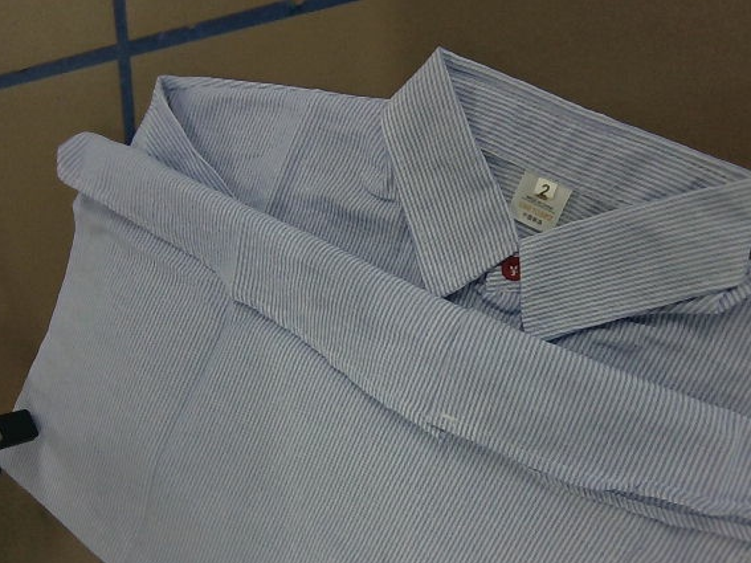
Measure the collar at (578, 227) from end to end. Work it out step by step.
Real span ≈ 17.1 cm
Opposite edges: (391, 153), (728, 287)
Span in the image = √((728 - 391)² + (287 - 153)²) = 363 px
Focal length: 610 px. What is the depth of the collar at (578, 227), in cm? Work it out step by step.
Depth = focal length × real span / span in the image = 610 × 17.1 / 363 = 28.7 cm
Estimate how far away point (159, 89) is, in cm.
36.5
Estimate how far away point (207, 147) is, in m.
0.361
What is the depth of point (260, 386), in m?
0.359
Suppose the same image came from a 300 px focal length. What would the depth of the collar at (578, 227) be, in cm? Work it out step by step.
Depth = focal length × real span / span in the image = 300 × 17.1 / 363 = 14.1 cm
